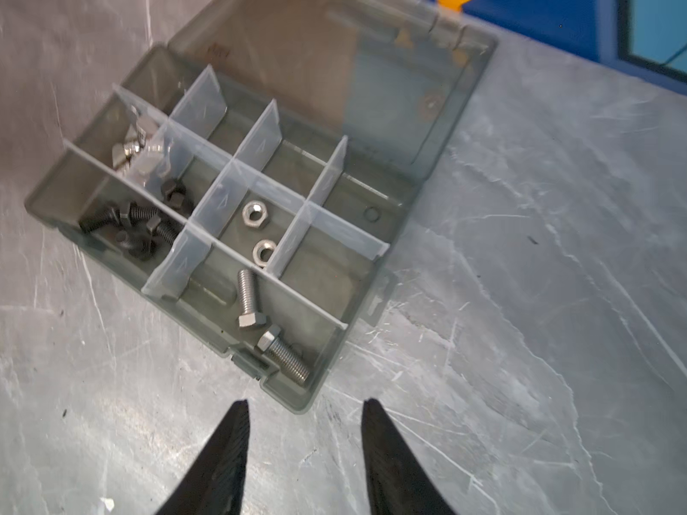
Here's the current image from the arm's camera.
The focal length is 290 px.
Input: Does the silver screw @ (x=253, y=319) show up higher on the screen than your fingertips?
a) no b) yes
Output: b
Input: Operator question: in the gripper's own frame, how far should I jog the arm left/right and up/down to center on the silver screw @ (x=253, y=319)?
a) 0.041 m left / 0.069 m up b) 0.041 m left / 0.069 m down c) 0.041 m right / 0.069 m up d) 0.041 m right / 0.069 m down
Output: b
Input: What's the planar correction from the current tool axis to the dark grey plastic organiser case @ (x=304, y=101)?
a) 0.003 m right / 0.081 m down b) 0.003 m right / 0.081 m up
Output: b
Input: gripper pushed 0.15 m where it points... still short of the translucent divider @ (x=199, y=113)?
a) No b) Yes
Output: b
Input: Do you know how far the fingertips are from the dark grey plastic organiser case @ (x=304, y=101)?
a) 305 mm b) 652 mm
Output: a
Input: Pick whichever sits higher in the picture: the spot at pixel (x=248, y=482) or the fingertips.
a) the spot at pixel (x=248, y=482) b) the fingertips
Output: b
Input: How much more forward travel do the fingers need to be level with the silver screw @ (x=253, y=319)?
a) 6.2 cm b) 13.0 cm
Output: b
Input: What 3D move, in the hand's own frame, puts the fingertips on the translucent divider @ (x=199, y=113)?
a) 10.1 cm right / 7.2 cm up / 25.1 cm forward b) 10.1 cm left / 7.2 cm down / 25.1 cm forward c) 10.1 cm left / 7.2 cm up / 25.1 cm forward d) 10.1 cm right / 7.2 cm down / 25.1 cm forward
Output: c
